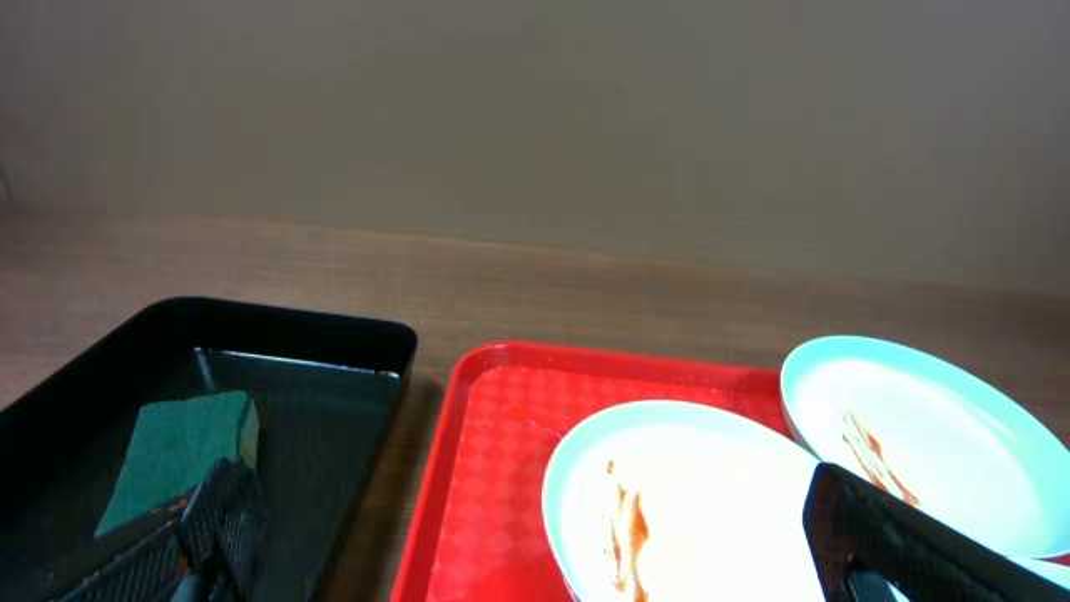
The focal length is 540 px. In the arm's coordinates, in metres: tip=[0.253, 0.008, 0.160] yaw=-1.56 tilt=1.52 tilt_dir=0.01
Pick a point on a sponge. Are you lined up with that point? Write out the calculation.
Sponge: at (184, 452)
Spot straight below the gripper: below the picture
Gap right in the picture ≈ -0.161 m
Gap up in the picture ≈ 0.133 m
Picture right, in the arm's axes = (cos(yaw), sin(yaw)) = (cos(-1.56), sin(-1.56)) = (0.011, -1.000)
Picture up, in the arm's axes = (-sin(yaw), cos(yaw)) = (1.000, 0.011)
Move = gap right × picture right + gap up × picture up = -0.161 × (0.011, -1.000) + 0.133 × (1.000, 0.011) = (0.131, 0.162) m
Goal = tip + move = (0.253, 0.008) + (0.131, 0.162) = (0.384, 0.170) m
Distance to move = √(0.131² + 0.162²) = 0.208 m
Lined up (within 0.02 m)? 0.208 ≥ 0.02, so no
